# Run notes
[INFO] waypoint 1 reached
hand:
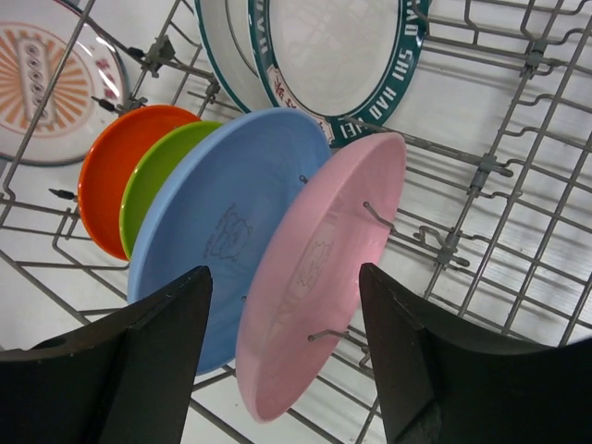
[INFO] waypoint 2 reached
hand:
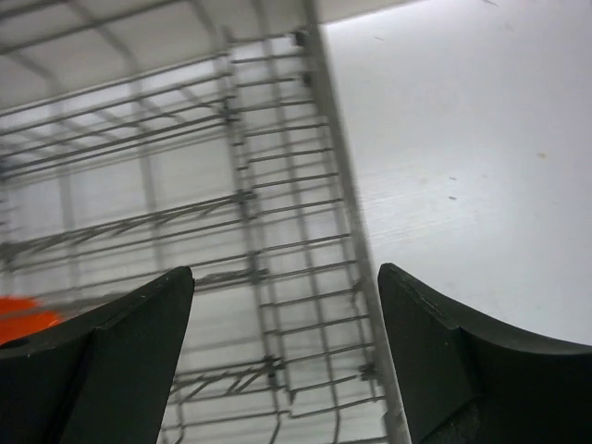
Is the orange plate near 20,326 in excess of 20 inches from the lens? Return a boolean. false
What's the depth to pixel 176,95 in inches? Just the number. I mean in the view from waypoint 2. 18
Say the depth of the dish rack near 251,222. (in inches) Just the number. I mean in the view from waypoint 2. 17
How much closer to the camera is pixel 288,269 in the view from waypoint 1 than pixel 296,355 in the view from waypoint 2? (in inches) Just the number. 9
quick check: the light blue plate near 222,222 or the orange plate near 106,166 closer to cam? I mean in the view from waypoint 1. light blue plate
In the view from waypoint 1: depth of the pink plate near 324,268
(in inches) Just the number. 10
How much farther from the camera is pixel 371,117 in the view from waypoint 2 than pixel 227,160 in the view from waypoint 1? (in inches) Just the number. 9
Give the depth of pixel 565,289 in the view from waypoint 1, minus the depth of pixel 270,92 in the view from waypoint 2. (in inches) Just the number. -6
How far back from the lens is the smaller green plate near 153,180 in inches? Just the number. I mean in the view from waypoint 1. 11
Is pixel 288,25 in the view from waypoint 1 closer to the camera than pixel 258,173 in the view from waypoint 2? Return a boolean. true
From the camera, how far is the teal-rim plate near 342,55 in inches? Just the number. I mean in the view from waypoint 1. 12
